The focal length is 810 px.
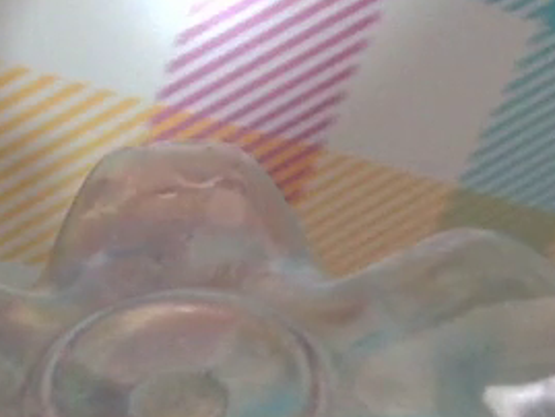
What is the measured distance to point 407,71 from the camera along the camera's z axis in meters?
0.41

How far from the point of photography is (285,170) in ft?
1.31

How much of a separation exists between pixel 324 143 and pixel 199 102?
70mm

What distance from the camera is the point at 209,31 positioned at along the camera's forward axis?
0.35 metres

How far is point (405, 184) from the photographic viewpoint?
43.3cm

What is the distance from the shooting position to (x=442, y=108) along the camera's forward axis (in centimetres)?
42.2

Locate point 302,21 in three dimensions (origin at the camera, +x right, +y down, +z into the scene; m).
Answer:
(0.010, -0.081, 0.371)

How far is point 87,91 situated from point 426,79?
166 mm

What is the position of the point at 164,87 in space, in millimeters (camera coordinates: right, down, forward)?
(-50, -52, 357)

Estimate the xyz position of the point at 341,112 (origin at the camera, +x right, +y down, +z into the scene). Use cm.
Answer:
(2.9, -4.5, 39.9)

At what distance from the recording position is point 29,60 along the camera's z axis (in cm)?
32.8

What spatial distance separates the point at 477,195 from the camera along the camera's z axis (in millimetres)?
456

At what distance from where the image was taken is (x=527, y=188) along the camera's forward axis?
0.47 metres

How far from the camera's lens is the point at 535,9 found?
1.379 ft
